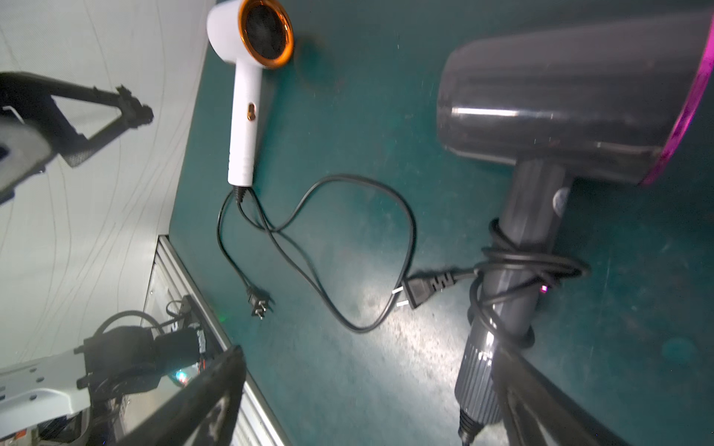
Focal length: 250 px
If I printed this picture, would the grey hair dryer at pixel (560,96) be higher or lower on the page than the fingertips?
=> Higher.
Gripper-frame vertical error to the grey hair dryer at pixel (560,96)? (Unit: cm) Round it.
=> 8 cm up.
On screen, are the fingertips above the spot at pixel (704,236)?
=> No.
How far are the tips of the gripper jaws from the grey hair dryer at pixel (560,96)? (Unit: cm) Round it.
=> Approximately 15 cm.
